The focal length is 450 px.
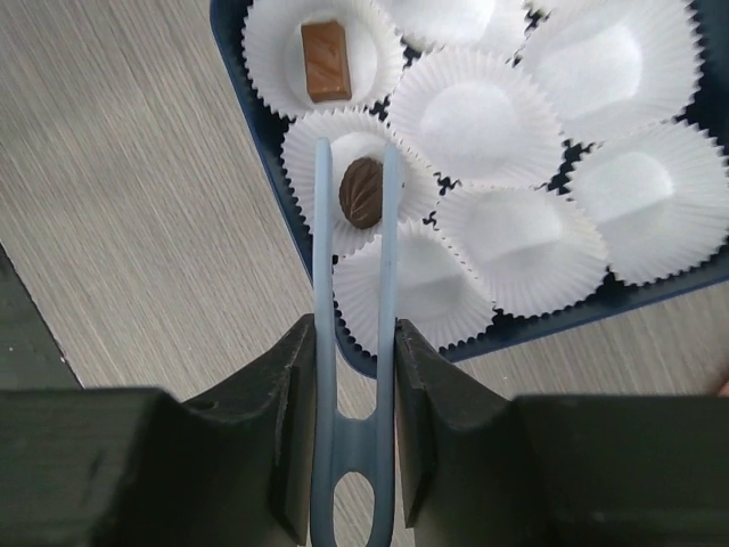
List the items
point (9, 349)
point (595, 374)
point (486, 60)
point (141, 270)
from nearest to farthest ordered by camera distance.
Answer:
point (486, 60)
point (595, 374)
point (141, 270)
point (9, 349)

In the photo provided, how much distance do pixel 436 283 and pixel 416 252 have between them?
0.019 m

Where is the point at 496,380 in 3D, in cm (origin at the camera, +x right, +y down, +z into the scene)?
(7.3, 6.0, 25.0)

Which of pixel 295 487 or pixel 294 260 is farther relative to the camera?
pixel 294 260

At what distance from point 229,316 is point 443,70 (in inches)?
6.91

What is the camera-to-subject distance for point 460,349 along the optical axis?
0.203 metres

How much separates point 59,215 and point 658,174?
12.88 inches

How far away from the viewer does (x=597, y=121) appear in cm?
19.8

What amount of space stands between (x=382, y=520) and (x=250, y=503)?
57 mm

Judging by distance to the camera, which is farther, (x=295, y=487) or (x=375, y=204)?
(x=375, y=204)

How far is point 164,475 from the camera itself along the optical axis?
38 millimetres

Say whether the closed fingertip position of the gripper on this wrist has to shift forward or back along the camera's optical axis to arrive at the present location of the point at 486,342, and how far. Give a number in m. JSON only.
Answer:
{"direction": "forward", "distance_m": 0.049}

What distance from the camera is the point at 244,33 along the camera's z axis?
0.195 m

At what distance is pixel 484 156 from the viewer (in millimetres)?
205

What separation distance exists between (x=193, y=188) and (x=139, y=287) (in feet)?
0.230

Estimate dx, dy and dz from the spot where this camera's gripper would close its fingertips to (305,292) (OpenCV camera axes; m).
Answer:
(-0.031, -0.007, 0.105)

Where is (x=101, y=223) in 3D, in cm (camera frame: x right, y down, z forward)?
(-15.6, -2.9, 26.1)

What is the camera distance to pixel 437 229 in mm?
214

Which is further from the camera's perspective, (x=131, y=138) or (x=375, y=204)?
(x=131, y=138)

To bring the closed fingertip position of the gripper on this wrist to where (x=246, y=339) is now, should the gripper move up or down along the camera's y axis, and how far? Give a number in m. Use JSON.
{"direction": "down", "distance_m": 0.021}

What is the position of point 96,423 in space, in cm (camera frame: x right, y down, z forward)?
(-2.0, 1.1, 3.3)

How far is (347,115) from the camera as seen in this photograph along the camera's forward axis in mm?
202

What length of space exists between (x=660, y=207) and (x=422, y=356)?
18.1 centimetres

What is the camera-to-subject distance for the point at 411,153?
0.677ft

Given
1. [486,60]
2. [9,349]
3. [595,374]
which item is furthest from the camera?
[9,349]

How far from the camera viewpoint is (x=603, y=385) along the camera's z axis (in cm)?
24.3

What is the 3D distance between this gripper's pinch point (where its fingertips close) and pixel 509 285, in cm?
10.0
